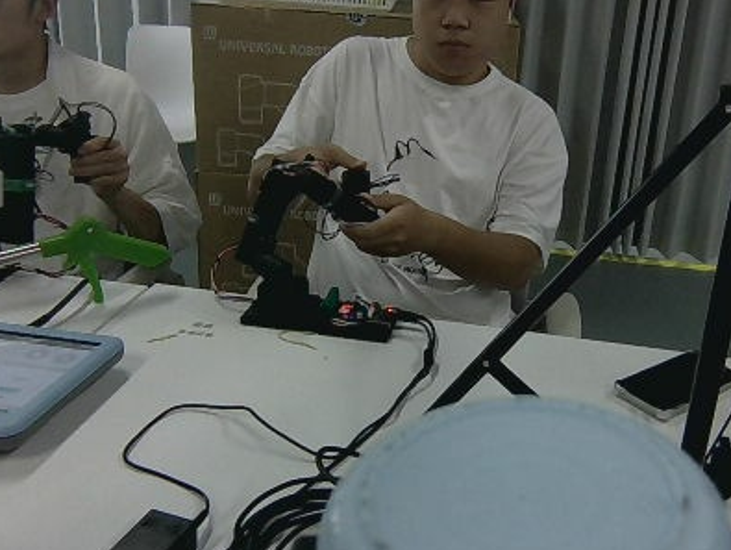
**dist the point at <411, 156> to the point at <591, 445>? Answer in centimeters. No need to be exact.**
Approx. 138 centimeters.

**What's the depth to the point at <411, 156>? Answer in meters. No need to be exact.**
Approx. 1.49 meters.

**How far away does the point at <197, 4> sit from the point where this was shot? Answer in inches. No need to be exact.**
Approx. 96 inches.

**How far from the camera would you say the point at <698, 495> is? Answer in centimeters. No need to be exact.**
Approx. 12 centimeters.

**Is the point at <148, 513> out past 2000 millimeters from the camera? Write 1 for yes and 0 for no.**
0

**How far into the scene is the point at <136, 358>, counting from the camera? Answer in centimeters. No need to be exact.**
Approx. 107 centimeters.

